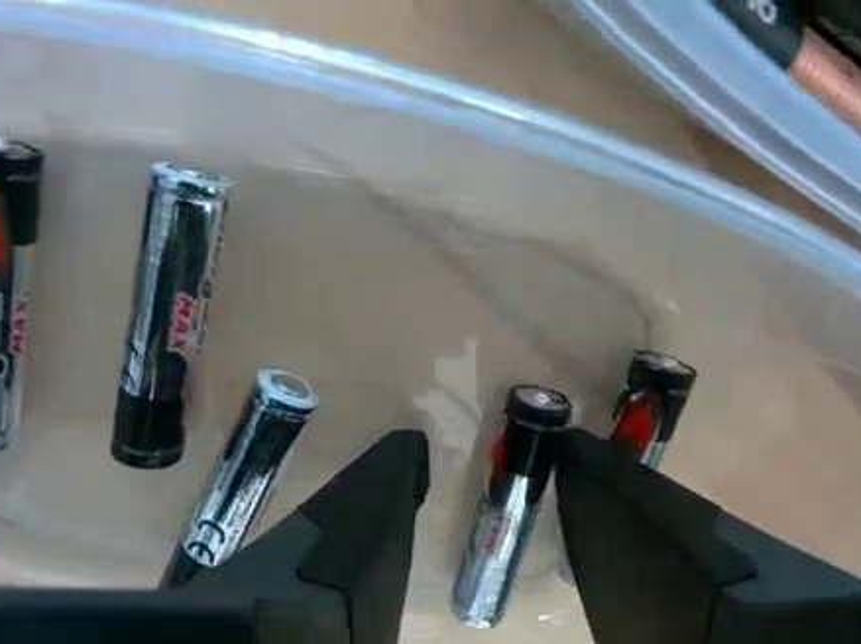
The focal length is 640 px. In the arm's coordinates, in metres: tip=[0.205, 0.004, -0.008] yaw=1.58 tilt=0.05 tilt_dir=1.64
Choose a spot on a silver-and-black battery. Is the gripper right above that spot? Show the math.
Silver-and-black battery: at (537, 405)
Spot straight below the gripper: (502, 463)
Gap right in the picture ≈ 0.004 m
Gap up in the picture ≈ 0.012 m
Picture right, in the arm's axes = (cos(yaw), sin(yaw)) = (cos(1.58), sin(1.58)) = (-0.009, 1.000)
Picture up, in the arm's axes = (-sin(yaw), cos(yaw)) = (-1.000, -0.009)
Move = gap right × picture right + gap up × picture up = 0.004 × (-0.009, 1.000) + 0.012 × (-1.000, -0.009) = (-0.012, 0.004) m
Goal = tip + move = (0.205, 0.004) + (-0.012, 0.004) = (0.193, 0.008) m
Length of the move = √((-0.012)² + 0.004²) = 0.013 m
Lined up (within 0.02 m)? 0.013 < 0.02, so yes
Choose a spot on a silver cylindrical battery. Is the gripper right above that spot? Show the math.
Silver cylindrical battery: at (280, 403)
Spot straight below the gripper: (502, 463)
Gap right in the picture ≈ -0.035 m
Gap up in the picture ≈ 0.015 m
Picture right, in the arm's axes = (cos(yaw), sin(yaw)) = (cos(1.58), sin(1.58)) = (-0.009, 1.000)
Picture up, in the arm's axes = (-sin(yaw), cos(yaw)) = (-1.000, -0.009)
Move = gap right × picture right + gap up × picture up = -0.035 × (-0.009, 1.000) + 0.015 × (-1.000, -0.009) = (-0.015, -0.035) m
Goal = tip + move = (0.205, 0.004) + (-0.015, -0.035) = (0.190, -0.031) m
Length of the move = √((-0.015)² + (-0.035)²) = 0.038 m
Lined up (within 0.02 m)? 0.038 ≥ 0.02, so no
